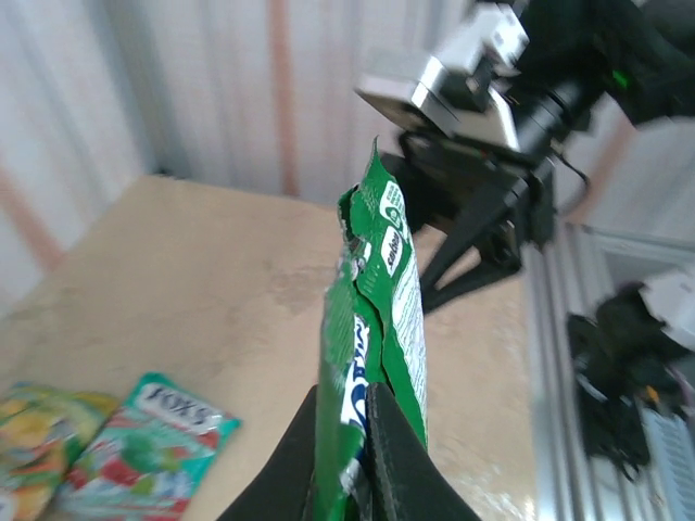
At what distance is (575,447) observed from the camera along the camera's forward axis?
0.48m

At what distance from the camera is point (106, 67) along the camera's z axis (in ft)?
2.20

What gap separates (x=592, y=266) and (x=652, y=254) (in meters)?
0.12

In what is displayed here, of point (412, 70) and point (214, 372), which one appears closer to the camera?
point (412, 70)

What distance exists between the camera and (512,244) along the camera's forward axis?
0.23m

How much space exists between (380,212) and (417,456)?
0.251 feet

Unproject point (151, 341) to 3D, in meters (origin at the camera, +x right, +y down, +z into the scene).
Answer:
(-0.253, 0.110, 0.556)

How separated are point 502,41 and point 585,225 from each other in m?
0.67

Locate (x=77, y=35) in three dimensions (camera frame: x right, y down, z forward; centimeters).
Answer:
(-38.4, -32.2, 60.6)

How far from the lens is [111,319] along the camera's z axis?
1.893 ft

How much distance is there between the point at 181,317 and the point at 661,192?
0.76 meters

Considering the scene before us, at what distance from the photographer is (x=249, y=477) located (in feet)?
1.47

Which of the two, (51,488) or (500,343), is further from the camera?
(500,343)

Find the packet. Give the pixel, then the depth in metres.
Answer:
(375,282), 0.110 metres

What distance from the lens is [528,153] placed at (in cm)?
21.7

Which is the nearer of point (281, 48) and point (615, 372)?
point (615, 372)

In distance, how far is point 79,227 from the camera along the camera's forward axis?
0.68m

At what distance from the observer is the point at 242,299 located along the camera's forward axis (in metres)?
0.61
